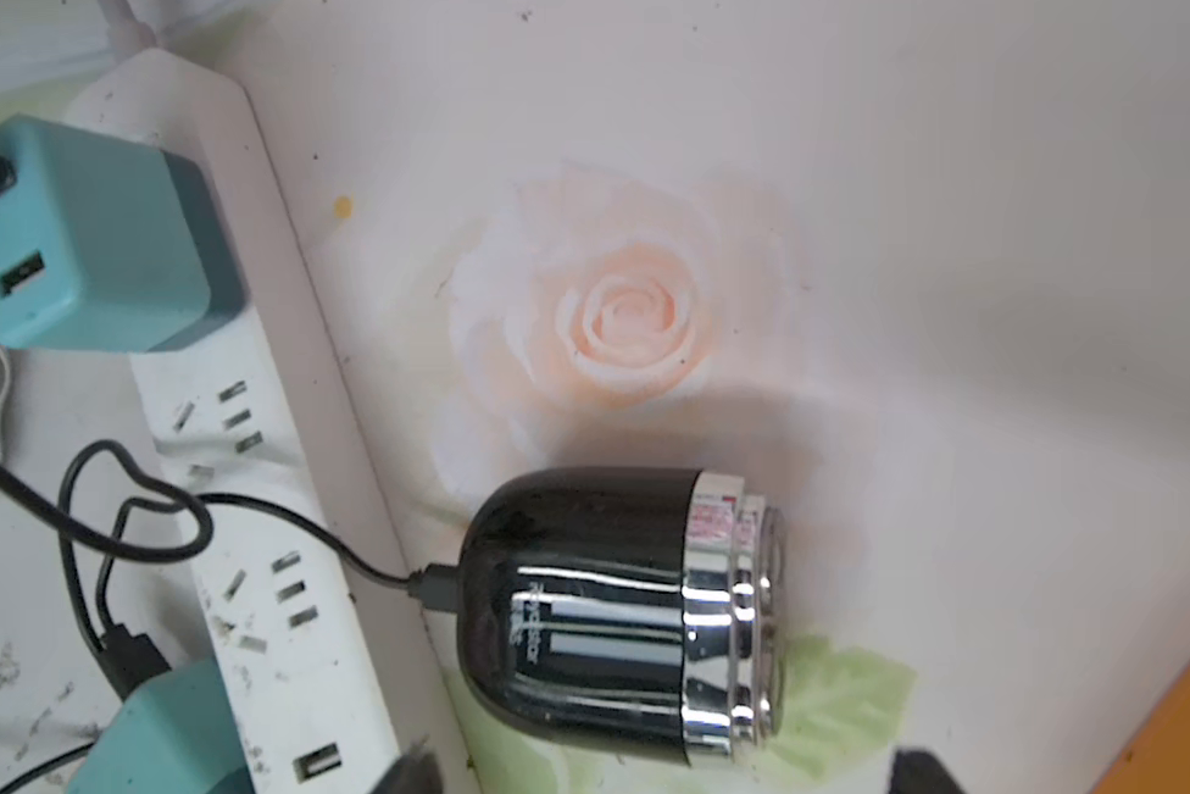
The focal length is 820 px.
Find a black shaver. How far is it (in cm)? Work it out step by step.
Pixel: (601, 614)
Opposite edges: (444, 613), (781, 616)
Size in the image = sqrt((781 - 444)**2 + (616 - 613)**2) = 337 px
Actual size ~ 7.5 cm
Distance from the camera = focal length * actual size / size in the image = 820 * 7.5 / 337 = 18.2 cm
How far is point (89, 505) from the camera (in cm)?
24.6
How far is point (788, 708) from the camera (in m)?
0.189
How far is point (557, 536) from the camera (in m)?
0.173
